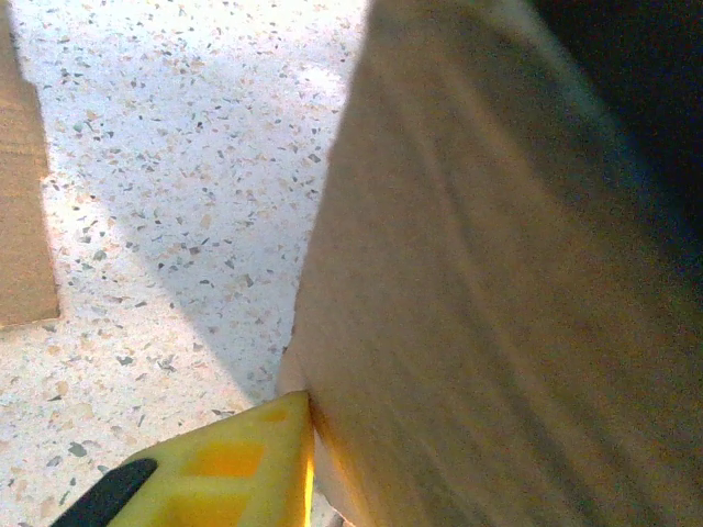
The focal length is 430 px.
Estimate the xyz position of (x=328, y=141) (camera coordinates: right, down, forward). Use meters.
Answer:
(-0.009, -0.050, 0.174)

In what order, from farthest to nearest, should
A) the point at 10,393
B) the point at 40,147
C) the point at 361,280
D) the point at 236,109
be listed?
the point at 236,109 → the point at 40,147 → the point at 10,393 → the point at 361,280

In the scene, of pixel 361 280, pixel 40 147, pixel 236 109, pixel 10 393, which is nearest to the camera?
pixel 361 280

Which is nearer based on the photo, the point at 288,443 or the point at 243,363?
the point at 288,443

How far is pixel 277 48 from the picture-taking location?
0.181 metres

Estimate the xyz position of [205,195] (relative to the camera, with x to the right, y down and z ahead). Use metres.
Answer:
(-0.052, -0.024, 0.153)

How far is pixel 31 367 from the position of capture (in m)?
0.123

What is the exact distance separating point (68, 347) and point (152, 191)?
5.7 centimetres

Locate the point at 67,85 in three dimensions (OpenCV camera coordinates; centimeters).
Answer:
(-10.2, -6.4, 15.2)

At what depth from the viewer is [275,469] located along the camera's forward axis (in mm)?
62

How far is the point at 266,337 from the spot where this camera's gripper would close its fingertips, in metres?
0.059

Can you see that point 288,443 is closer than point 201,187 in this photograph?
Yes

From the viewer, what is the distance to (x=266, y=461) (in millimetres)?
65

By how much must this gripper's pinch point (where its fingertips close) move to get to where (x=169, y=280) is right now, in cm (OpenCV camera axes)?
(-6.1, -2.8, 4.7)

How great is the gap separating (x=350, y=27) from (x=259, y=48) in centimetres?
4.6

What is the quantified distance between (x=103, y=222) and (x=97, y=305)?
2.8 cm

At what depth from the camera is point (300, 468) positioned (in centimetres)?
7.3

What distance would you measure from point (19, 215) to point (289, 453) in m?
0.123

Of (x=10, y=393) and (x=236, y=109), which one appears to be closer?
(x=10, y=393)

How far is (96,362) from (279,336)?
0.182ft

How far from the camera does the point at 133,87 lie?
15.8 cm

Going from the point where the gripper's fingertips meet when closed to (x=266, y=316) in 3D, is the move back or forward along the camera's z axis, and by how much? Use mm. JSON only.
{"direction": "forward", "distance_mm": 52}

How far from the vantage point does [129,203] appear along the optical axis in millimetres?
145

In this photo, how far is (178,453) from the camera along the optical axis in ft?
0.215

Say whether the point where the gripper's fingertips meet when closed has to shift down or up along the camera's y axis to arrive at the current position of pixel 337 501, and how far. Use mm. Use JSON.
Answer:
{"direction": "down", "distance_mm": 29}

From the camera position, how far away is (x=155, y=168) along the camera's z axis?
0.495ft

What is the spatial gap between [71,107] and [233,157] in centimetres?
5.8
